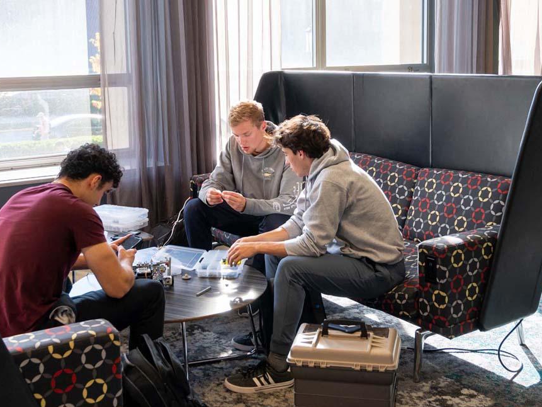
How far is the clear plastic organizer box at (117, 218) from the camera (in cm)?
387.7
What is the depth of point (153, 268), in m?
2.90
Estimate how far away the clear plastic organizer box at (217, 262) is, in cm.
301.0
